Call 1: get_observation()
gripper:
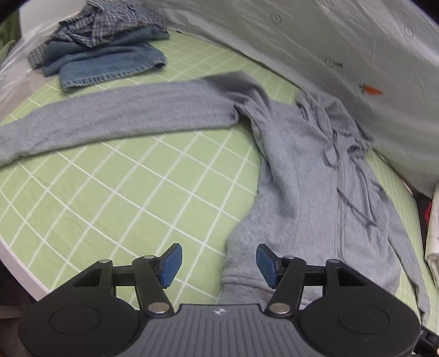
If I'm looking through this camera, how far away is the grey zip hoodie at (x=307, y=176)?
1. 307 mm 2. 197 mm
1. 307 mm
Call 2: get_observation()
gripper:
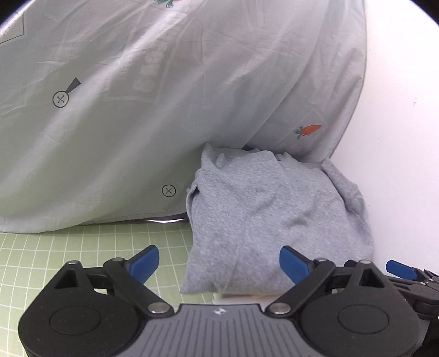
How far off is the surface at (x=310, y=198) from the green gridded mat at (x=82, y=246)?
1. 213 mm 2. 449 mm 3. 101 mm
2. 449 mm
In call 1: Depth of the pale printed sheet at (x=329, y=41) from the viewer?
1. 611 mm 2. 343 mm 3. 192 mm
2. 343 mm
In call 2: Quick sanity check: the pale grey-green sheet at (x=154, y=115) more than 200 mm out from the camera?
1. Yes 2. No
1. Yes
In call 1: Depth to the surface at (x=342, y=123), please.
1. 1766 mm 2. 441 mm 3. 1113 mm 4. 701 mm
2. 441 mm
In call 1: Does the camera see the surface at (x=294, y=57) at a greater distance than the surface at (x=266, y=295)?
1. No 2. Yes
2. Yes
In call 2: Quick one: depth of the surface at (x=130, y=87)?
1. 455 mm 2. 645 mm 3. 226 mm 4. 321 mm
3. 226 mm
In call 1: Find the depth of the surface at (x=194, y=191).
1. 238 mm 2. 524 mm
1. 238 mm
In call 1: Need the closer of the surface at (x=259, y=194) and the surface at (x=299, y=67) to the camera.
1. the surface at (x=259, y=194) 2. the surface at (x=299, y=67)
1. the surface at (x=259, y=194)
